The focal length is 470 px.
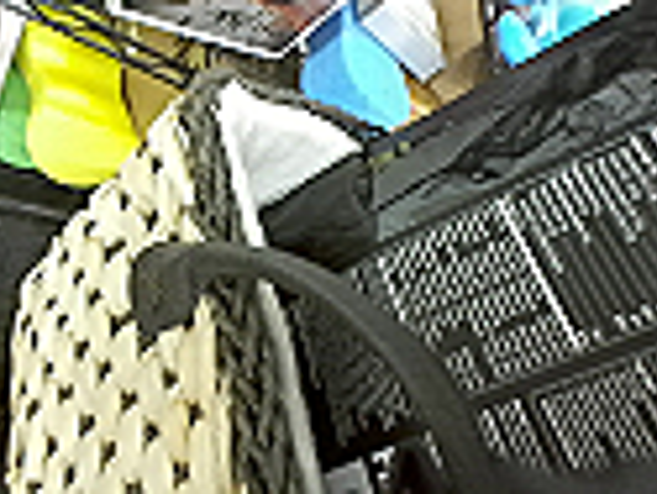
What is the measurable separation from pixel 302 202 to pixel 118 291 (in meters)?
0.099

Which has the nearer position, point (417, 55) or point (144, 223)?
point (144, 223)

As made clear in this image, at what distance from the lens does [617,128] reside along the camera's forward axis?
7.47 inches

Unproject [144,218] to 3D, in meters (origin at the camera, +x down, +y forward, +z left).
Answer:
(-0.011, 0.181, 0.069)

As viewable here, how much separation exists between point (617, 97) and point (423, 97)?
32.42 inches

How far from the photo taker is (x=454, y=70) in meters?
0.975

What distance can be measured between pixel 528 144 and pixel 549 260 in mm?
55

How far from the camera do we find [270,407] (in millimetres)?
135

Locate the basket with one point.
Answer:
(102, 386)

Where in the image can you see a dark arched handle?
(344, 296)

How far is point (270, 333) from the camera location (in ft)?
0.466

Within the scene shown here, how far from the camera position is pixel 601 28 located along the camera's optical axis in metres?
0.208

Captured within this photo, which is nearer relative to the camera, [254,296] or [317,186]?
[254,296]

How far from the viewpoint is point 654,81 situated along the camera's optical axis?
19.0cm

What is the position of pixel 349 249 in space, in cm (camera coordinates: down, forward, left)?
(0.1, 22.9, -1.0)

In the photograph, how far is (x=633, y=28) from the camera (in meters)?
0.199

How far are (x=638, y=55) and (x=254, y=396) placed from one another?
20.5 centimetres

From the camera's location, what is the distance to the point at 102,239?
0.649 feet

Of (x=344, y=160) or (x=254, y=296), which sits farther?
(x=344, y=160)
